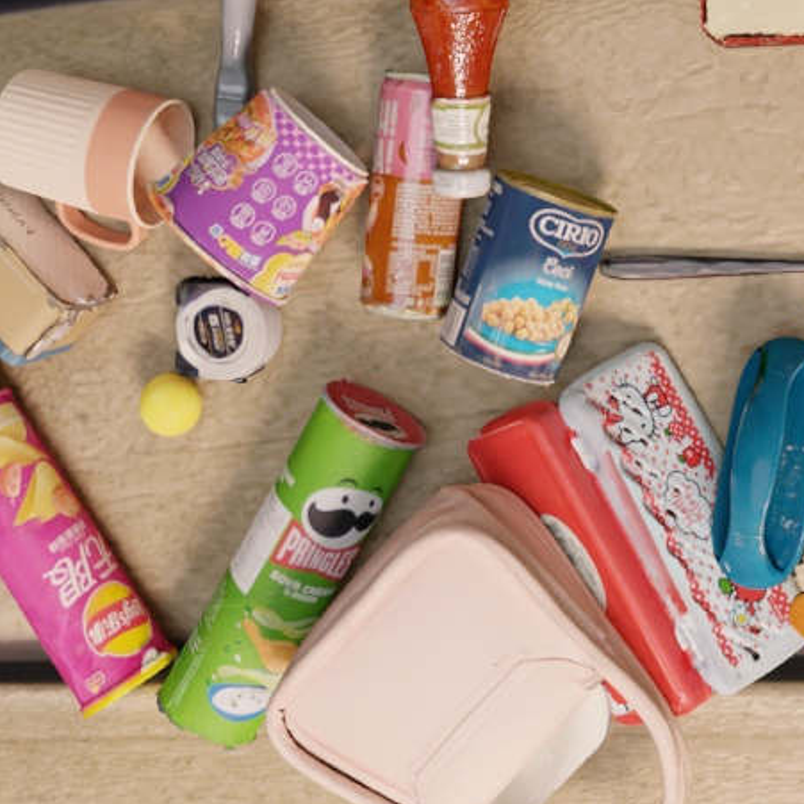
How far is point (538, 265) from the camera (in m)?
0.927
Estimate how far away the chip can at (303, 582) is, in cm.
102.0
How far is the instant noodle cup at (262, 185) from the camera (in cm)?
99.5
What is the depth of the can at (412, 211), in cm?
99.1
